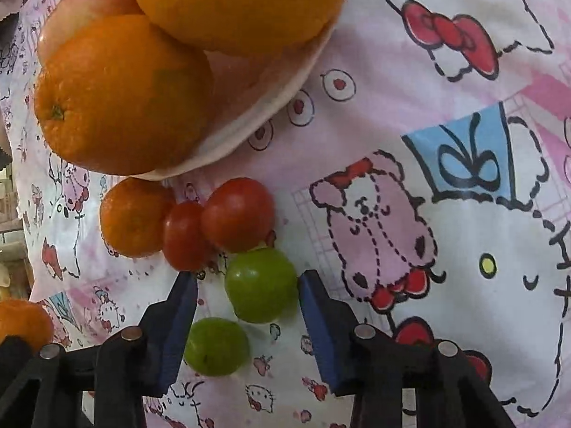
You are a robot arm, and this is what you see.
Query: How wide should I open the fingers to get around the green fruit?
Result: 3.1 centimeters
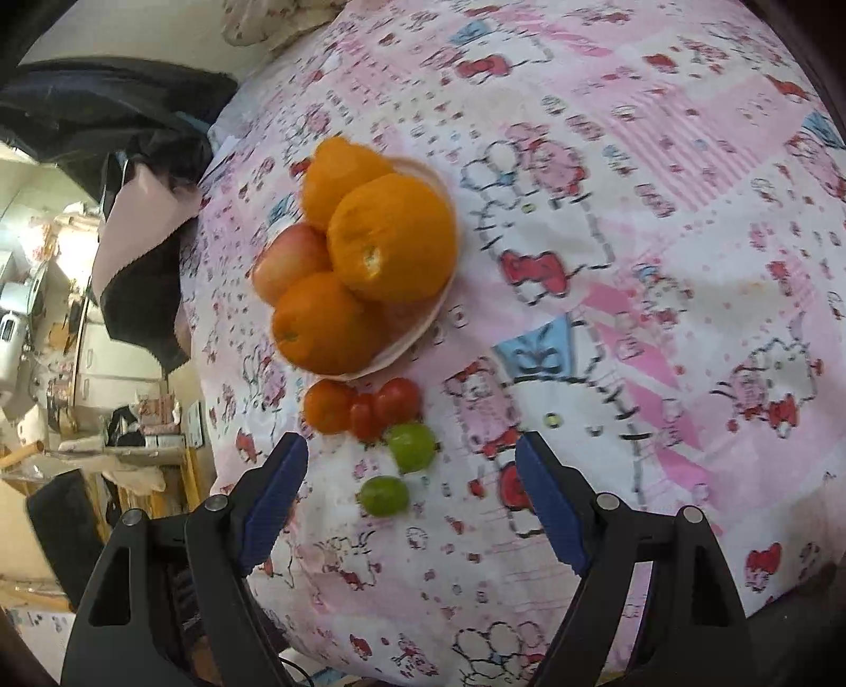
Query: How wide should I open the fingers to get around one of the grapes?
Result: 3.1 centimeters
